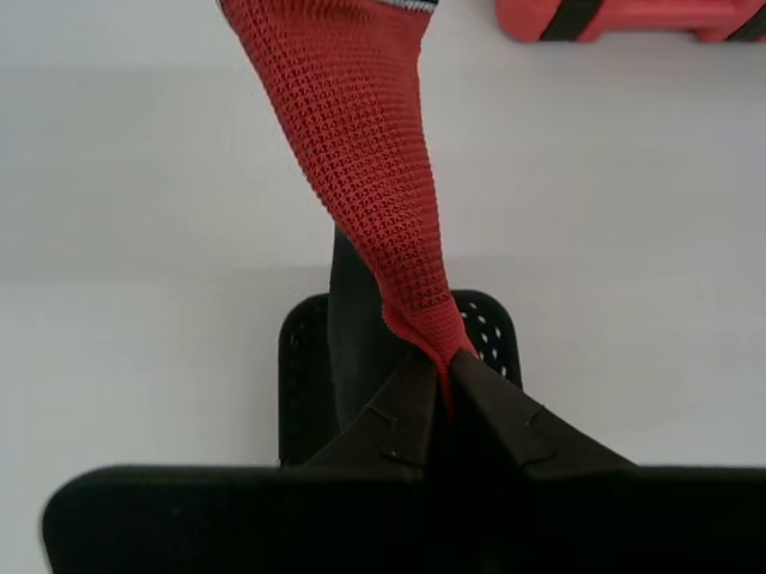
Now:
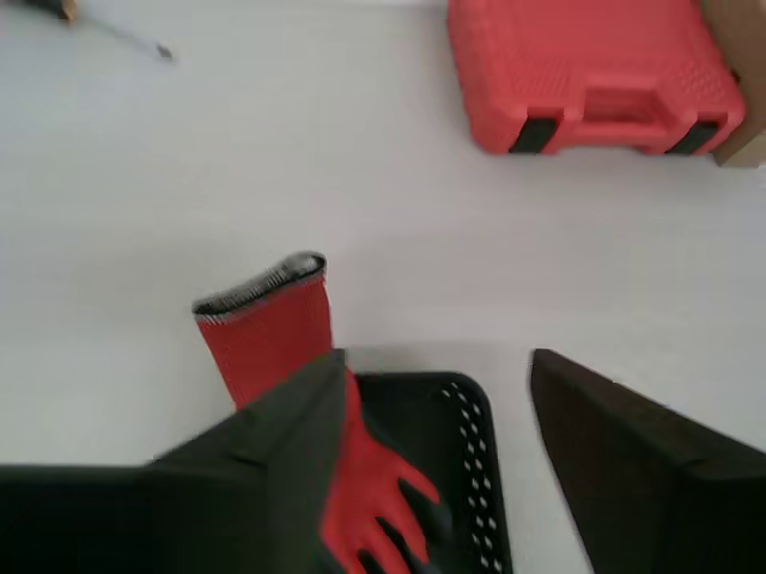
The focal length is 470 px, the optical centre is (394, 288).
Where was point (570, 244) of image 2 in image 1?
[608, 149]
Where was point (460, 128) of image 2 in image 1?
[483, 11]
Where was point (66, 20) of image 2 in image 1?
out of view
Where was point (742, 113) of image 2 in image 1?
out of view
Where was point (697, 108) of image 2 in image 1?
out of view
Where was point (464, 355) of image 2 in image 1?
[487, 275]
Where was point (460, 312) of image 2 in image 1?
[482, 227]
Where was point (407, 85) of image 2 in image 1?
out of view
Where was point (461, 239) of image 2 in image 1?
[484, 144]
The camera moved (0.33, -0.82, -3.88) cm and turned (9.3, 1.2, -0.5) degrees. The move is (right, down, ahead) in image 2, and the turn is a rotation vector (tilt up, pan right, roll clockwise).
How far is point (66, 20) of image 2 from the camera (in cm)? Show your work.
In image 1: out of view, so can't triangulate
Depth by eye ~ 44.5 cm
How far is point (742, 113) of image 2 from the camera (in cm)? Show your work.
In image 1: out of view, so can't triangulate
Depth by eye ~ 45.6 cm
